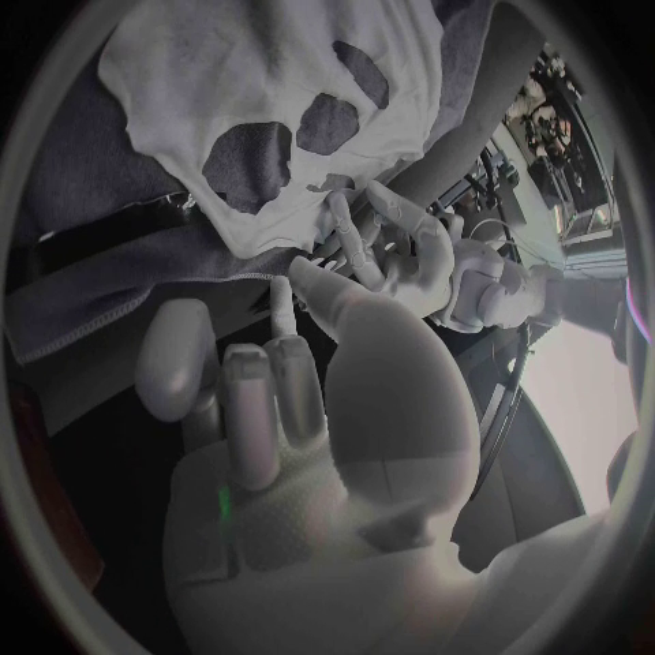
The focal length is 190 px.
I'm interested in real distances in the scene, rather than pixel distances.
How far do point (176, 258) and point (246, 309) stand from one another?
0.182m

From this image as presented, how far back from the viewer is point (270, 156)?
3.04 inches

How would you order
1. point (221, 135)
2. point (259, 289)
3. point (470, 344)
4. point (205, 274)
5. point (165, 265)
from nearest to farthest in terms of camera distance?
point (221, 135) < point (165, 265) < point (205, 274) < point (259, 289) < point (470, 344)

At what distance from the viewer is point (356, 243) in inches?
6.28

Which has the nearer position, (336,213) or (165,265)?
(165,265)

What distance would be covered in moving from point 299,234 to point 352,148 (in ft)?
0.255

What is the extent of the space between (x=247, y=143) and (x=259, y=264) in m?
0.109

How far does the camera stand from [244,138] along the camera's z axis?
0.205ft

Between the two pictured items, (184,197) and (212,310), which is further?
(212,310)

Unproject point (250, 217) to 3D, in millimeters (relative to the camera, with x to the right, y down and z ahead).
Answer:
(-46, -56, 105)

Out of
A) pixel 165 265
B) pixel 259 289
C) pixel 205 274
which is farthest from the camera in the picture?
pixel 259 289

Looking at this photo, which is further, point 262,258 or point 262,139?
point 262,258

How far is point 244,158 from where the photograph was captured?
72mm

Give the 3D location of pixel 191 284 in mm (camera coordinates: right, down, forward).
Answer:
(-105, -28, 126)

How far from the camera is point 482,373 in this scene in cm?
177.3

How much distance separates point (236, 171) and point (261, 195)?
0.023 meters

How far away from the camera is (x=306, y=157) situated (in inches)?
3.83

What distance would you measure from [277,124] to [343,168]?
0.082 meters

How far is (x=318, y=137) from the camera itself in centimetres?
8.8

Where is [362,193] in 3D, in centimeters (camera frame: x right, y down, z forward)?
(4.6, -12.2, 18.6)

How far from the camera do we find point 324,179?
128mm

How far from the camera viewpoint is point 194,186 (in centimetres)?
6.3

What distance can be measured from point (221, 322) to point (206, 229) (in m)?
0.168
